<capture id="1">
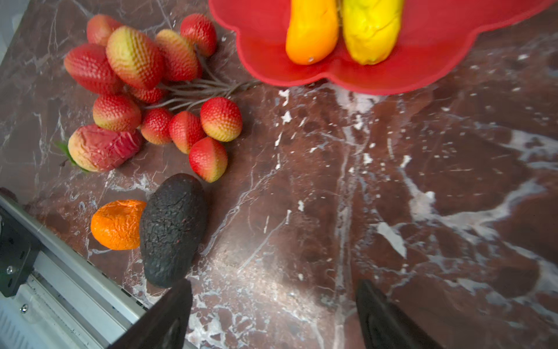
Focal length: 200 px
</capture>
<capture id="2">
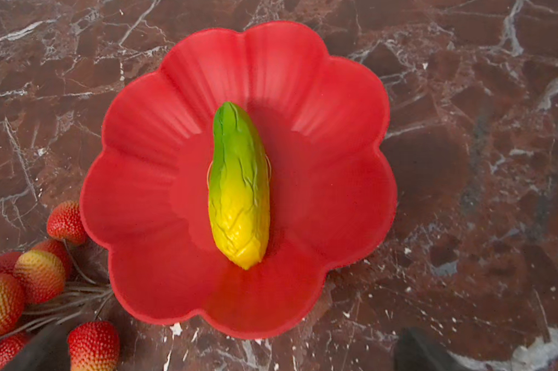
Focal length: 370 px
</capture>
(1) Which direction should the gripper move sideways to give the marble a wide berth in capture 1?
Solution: Left.
